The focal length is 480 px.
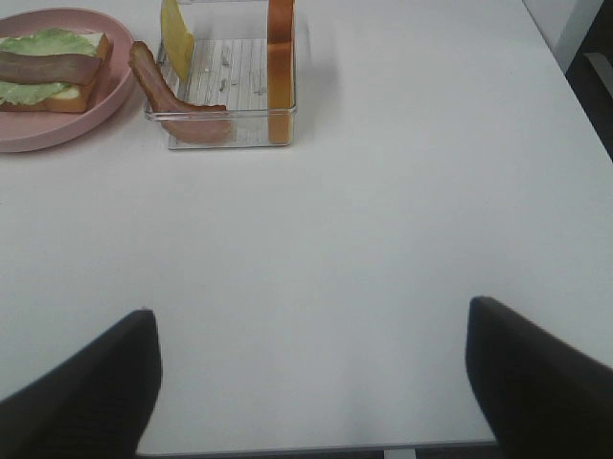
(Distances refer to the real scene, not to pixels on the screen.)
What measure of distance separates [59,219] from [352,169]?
0.258 metres

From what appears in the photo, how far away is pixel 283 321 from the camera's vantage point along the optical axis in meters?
0.355

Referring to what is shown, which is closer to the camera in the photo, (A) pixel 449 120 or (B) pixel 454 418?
(B) pixel 454 418

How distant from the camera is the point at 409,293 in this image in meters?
0.368

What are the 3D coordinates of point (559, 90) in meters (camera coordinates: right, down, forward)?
(0.262, -0.127, 0.501)

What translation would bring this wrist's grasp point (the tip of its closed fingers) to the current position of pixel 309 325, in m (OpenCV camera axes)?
(0.002, 0.052, 0.233)

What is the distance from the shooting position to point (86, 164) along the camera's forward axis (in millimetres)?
446

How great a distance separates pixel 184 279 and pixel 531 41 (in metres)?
0.461

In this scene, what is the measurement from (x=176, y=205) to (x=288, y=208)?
98 mm

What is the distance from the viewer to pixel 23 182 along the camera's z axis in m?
0.435

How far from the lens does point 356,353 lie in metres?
0.341

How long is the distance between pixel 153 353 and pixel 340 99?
1.364 feet

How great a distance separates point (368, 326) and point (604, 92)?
152.2cm

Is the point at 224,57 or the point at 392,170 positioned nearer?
the point at 392,170

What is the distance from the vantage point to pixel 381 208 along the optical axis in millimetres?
415

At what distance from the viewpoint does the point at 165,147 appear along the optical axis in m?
0.458

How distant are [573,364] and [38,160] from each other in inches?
18.77

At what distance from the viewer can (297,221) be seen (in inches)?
16.04

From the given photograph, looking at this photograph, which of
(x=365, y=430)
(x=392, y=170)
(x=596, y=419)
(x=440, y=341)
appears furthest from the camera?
(x=392, y=170)

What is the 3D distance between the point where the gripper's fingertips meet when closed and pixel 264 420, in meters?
0.224

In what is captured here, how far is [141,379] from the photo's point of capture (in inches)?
4.20

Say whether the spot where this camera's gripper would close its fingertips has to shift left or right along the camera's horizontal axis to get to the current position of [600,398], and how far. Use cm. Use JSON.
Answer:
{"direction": "right", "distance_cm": 4.5}

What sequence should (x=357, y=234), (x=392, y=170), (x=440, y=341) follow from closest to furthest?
(x=440, y=341) → (x=357, y=234) → (x=392, y=170)

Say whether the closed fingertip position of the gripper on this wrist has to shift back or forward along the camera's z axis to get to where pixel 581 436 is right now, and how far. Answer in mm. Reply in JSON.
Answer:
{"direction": "back", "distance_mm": 45}

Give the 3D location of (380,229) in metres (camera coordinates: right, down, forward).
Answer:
(0.062, 0.015, 0.402)

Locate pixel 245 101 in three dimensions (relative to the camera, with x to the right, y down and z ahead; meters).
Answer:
(-0.063, -0.114, 0.494)

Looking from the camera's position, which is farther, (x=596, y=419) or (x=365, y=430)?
(x=365, y=430)
